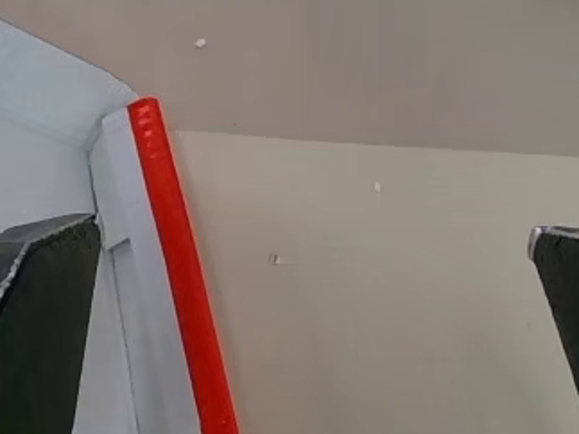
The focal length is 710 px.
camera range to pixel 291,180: 16 centimetres.
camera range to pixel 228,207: 15 centimetres.
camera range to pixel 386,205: 17 centimetres.
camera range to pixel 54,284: 8 centimetres.
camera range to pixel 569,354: 10 centimetres.
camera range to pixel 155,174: 15 centimetres.
